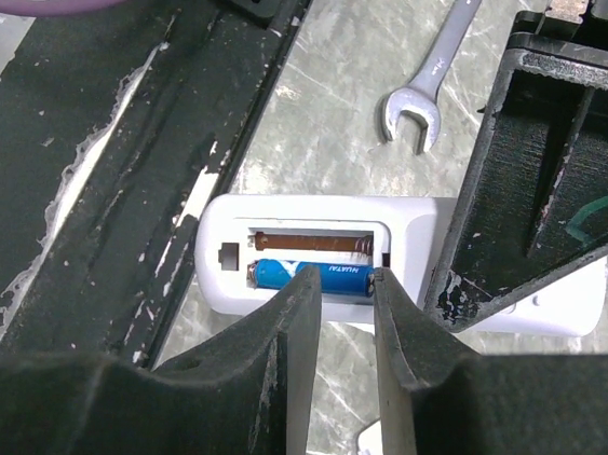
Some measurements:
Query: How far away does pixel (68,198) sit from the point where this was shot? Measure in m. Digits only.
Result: 0.256
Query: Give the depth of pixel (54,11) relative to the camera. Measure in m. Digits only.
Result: 0.219
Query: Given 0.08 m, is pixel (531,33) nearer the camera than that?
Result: Nope
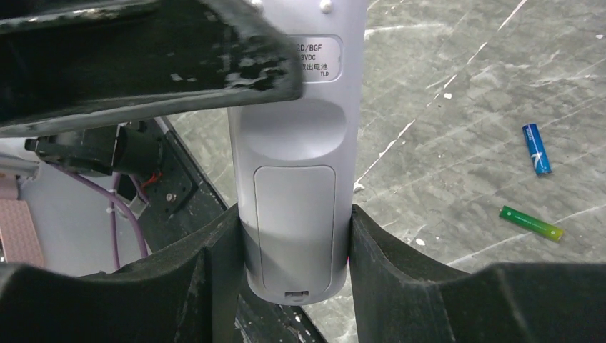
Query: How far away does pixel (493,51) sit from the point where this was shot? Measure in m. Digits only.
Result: 0.289
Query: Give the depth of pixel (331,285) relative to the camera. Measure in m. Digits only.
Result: 0.124
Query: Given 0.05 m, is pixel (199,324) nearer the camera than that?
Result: Nope
